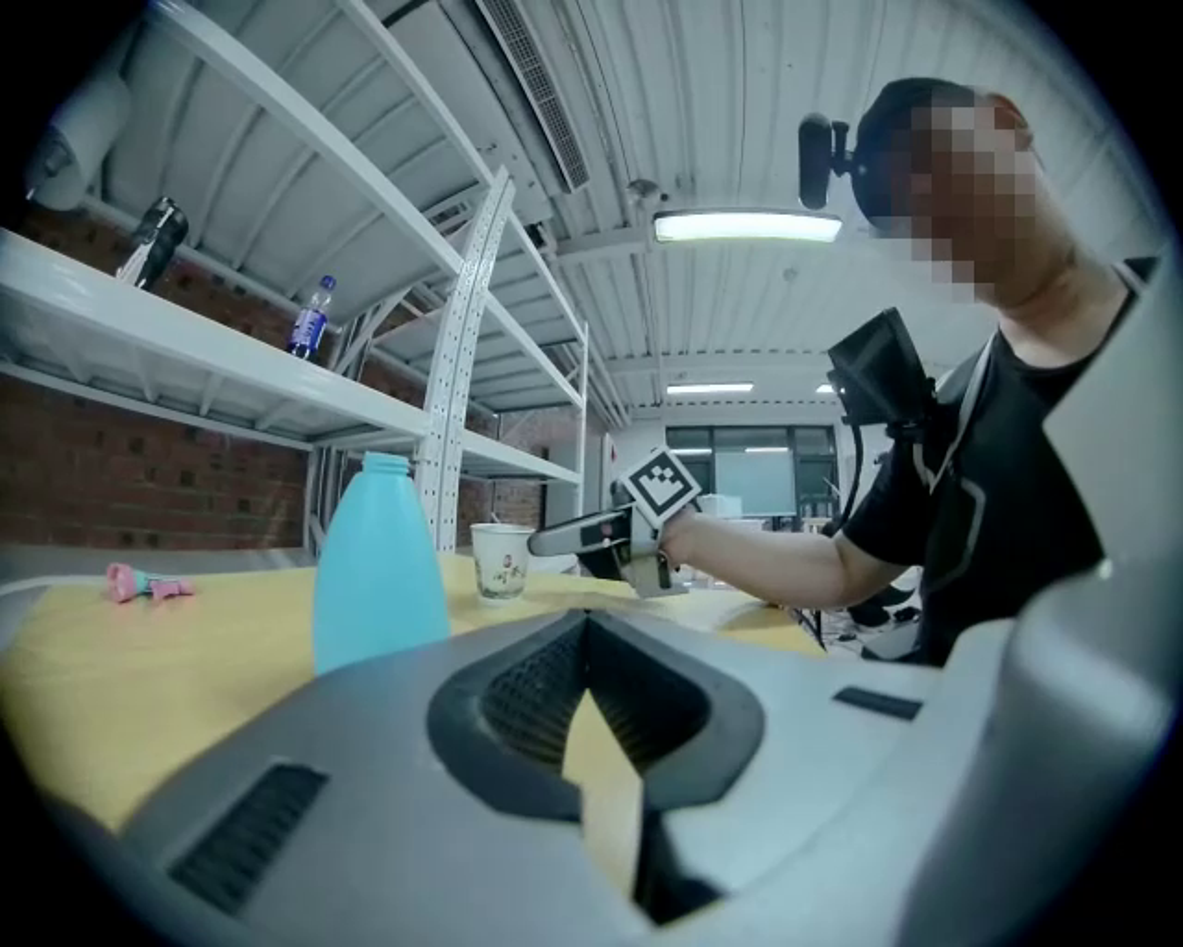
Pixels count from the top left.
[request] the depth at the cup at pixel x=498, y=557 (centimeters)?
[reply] Around 28.7 cm.
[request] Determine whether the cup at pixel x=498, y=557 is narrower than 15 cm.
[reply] Yes.
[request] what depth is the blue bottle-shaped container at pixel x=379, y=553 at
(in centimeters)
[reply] Around 11.5 cm.
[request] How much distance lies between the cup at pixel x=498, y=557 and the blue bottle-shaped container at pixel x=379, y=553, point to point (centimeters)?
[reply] Around 17.9 cm.
